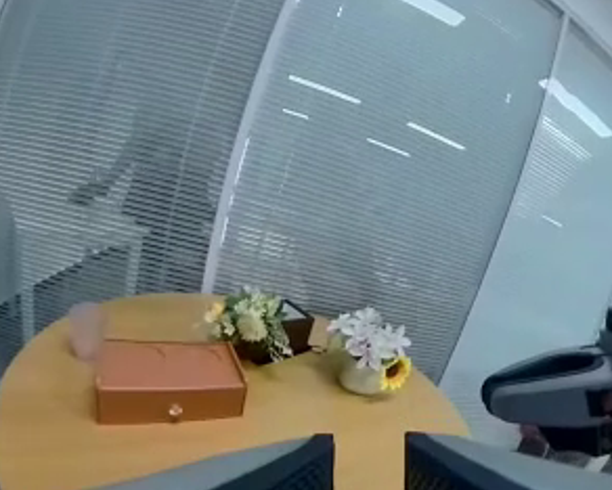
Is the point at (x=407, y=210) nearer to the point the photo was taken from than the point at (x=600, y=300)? yes
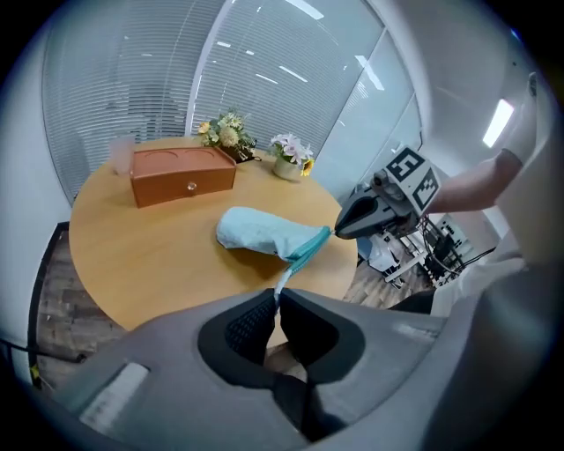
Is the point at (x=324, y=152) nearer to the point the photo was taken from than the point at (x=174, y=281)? no
